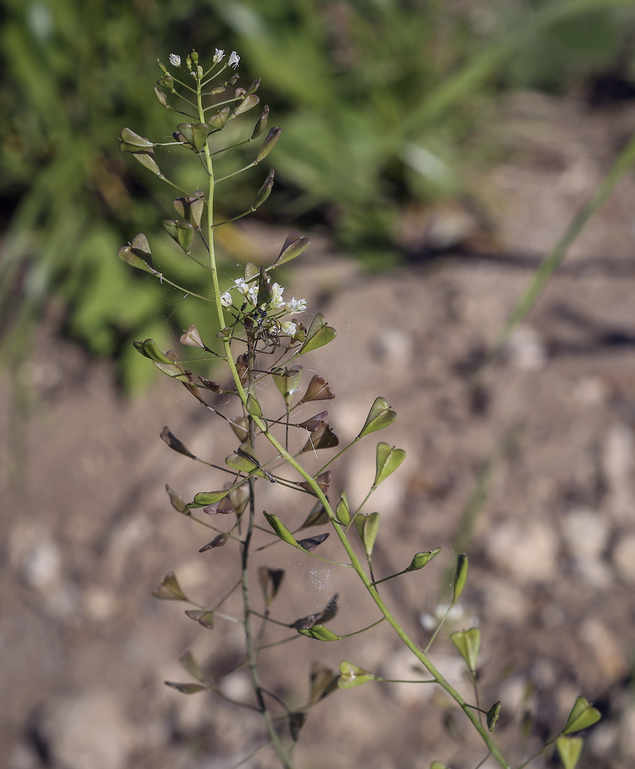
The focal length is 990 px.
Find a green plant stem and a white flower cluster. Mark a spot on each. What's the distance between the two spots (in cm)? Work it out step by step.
Green plant stem: pixel (440, 624), depth ≈ 16.4 cm
White flower cluster: pixel (271, 305), depth ≈ 15.4 cm
Difference across the image ≈ 5.9 cm
Depth difference = 16.4 − 15.4 = 1.0 cm
Straight-line distance = √(difference across the image² + depth difference²) = √(5.9² + 1.0²) = 6.0 cm
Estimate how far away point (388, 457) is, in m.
0.162
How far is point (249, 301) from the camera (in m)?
0.151
